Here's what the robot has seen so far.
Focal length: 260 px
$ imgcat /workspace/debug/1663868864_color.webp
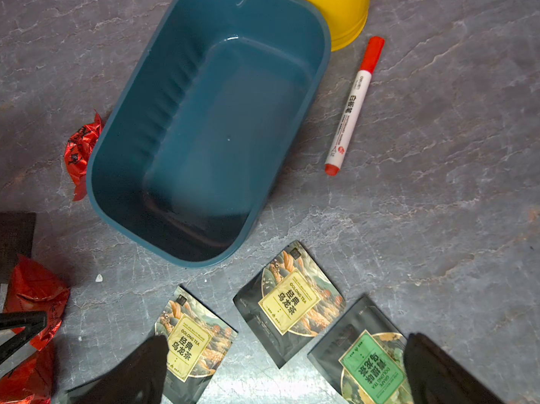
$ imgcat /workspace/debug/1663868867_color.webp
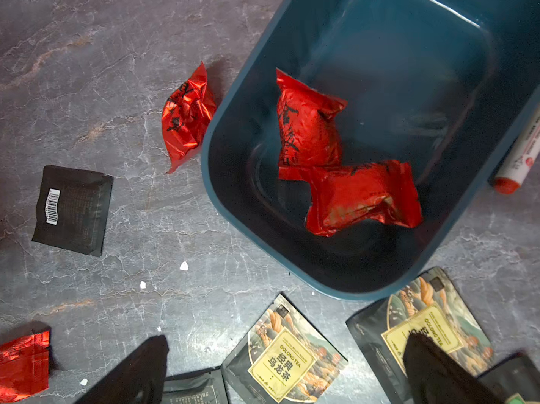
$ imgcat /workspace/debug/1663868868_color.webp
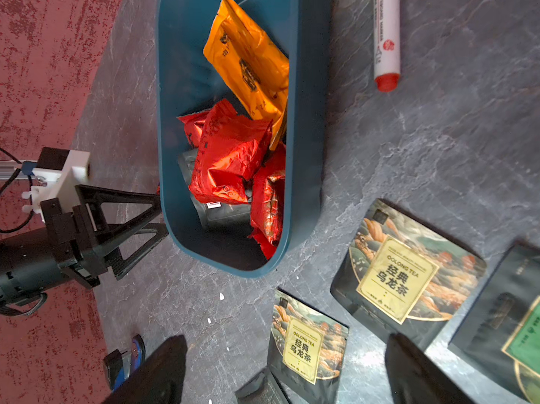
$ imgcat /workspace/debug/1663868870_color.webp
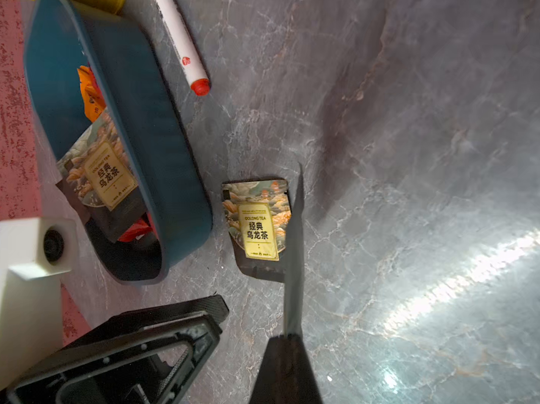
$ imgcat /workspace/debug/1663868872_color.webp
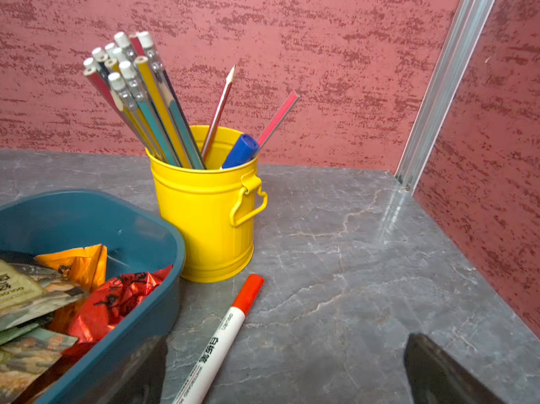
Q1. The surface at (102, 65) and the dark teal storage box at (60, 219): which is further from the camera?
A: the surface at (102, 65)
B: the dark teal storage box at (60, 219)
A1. B

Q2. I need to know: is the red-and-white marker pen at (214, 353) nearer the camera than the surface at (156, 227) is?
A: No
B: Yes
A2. B

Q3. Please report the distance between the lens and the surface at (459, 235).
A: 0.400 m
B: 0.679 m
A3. A

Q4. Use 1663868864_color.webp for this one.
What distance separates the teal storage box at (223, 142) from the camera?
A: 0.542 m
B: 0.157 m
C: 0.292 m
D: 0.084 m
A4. C

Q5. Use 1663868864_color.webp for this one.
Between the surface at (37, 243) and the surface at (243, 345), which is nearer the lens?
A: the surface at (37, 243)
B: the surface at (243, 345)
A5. B

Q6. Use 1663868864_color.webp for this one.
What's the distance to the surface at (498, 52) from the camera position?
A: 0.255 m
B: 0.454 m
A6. A

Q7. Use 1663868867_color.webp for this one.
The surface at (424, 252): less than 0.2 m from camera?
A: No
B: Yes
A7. B

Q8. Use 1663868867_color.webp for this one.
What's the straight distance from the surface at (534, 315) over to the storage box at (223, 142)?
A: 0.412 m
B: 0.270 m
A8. B

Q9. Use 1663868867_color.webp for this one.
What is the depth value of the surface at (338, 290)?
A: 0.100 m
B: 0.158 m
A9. B

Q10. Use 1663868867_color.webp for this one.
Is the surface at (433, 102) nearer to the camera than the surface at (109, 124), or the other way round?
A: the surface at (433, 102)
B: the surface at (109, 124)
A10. A

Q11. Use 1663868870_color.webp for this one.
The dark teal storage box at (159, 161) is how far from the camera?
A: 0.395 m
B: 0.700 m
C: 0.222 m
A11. C

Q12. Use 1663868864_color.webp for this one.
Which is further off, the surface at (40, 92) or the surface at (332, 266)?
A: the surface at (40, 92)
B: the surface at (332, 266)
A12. A

